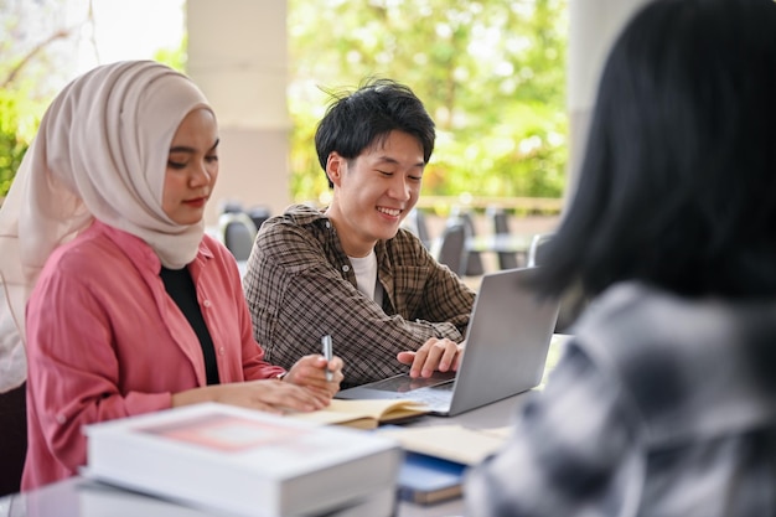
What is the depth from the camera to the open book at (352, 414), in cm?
159.9
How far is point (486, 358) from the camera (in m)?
1.738
